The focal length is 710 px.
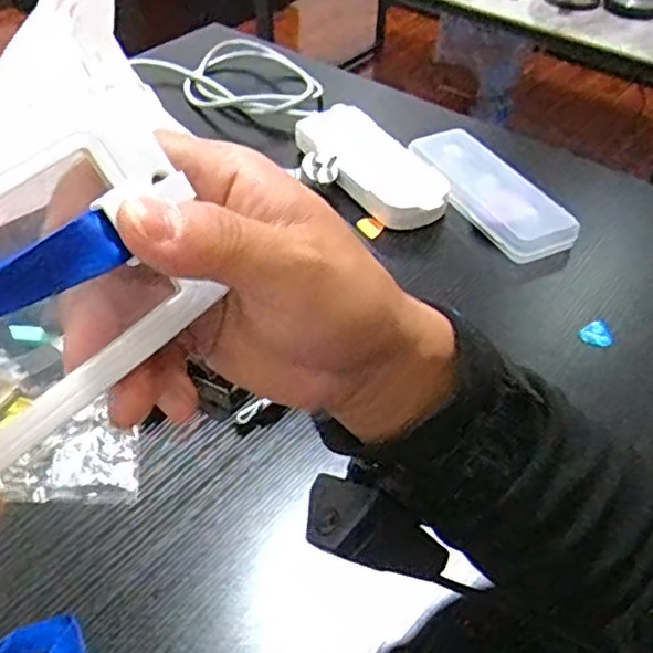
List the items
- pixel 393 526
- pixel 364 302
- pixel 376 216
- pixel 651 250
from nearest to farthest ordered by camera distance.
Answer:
pixel 364 302, pixel 393 526, pixel 376 216, pixel 651 250

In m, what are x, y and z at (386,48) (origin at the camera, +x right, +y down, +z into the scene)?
(0.214, -0.997, 2.560)

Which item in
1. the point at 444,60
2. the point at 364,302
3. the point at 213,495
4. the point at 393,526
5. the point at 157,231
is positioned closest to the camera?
the point at 157,231

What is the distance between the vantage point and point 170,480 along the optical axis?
463mm

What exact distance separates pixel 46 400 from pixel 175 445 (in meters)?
0.285

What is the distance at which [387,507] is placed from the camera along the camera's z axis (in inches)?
11.63

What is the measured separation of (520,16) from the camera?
1.658 m

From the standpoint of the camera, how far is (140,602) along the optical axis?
404 mm

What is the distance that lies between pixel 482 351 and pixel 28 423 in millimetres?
169

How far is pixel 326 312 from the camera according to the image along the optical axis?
0.721 feet

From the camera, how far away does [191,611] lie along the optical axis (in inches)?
15.93

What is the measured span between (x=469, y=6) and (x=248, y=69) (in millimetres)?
1112

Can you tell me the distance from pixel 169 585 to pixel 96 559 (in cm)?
4.7

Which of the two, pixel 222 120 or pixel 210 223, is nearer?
pixel 210 223

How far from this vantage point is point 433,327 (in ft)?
0.880

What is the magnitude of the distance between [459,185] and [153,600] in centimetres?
45.2

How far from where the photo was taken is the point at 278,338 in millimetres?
226

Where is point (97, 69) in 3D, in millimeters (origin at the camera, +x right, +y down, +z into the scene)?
(-204, -230, 640)

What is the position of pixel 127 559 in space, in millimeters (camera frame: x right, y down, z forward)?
(-117, 138, 422)

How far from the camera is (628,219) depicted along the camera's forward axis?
0.747m

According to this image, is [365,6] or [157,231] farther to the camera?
[365,6]

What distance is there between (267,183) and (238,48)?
2.303 ft

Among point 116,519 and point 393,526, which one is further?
point 116,519
